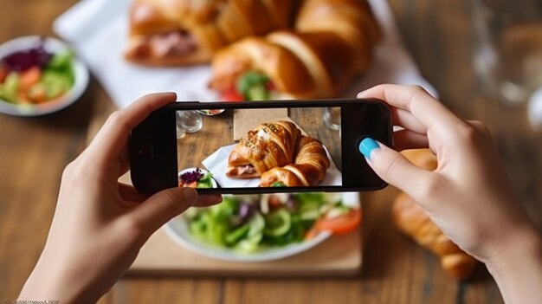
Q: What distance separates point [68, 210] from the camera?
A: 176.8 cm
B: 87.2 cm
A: B
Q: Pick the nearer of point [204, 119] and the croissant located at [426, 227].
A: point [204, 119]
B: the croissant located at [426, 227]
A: A
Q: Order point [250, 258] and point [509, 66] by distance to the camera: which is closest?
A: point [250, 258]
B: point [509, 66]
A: A
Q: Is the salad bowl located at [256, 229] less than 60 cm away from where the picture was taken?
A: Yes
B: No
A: B
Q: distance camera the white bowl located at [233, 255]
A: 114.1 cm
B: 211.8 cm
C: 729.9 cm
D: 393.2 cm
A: A
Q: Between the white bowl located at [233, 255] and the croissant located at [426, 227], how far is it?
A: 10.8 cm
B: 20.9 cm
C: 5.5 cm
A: B
